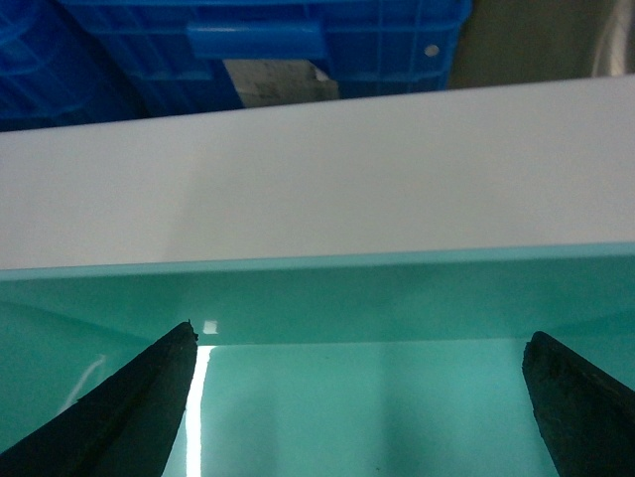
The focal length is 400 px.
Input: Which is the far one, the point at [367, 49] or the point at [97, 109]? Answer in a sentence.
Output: The point at [97, 109] lies farther out.
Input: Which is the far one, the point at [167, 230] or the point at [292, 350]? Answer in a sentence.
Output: The point at [167, 230] lies farther out.
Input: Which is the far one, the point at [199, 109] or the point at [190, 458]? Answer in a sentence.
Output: The point at [199, 109] lies farther out.
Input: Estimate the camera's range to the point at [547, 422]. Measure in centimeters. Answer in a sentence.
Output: The camera is 9 cm from the point at [547, 422].
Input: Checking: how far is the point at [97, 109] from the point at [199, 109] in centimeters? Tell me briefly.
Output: Best guess: 9 cm.
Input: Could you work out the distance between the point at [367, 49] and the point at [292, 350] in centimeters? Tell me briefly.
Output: 24 cm
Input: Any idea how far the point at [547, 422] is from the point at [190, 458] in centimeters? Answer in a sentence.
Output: I'd say 17 cm.
